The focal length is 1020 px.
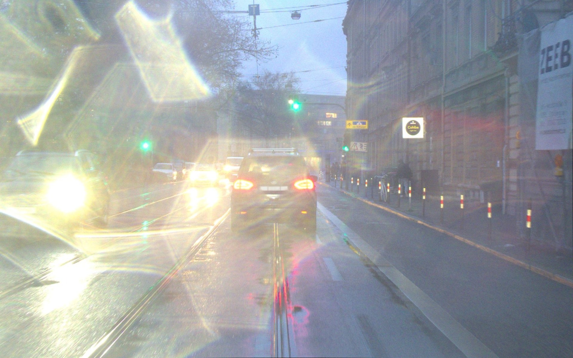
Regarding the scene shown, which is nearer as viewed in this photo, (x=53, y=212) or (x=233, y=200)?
(x=53, y=212)

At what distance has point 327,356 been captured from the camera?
7998mm

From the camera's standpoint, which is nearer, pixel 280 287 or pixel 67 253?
pixel 67 253

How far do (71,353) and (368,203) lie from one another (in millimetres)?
54261

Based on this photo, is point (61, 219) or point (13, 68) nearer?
point (61, 219)

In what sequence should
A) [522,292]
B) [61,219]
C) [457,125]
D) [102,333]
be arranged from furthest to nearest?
1. [457,125]
2. [61,219]
3. [522,292]
4. [102,333]

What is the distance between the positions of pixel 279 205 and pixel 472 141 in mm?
17145

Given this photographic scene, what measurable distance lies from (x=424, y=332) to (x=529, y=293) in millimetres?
4425

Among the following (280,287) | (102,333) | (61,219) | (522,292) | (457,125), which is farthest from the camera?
(457,125)

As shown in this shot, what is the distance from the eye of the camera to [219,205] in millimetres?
20920

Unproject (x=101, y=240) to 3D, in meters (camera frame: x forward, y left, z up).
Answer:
(19.43, 3.47, -1.22)

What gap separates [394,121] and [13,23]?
81.9 feet

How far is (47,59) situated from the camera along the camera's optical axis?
123 ft

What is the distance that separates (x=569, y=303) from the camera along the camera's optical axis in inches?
517

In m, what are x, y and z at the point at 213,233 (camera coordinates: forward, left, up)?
(20.79, 1.44, -1.18)

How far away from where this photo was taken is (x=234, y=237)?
2086cm

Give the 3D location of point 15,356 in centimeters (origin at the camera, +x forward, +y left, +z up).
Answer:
(779, 205, -137)

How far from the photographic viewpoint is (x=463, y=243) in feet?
65.6

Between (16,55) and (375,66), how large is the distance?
83.5 feet

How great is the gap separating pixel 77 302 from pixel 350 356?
3.79 metres

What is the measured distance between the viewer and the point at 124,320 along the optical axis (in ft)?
31.5

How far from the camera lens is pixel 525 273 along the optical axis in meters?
13.4

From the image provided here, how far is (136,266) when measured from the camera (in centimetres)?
1435
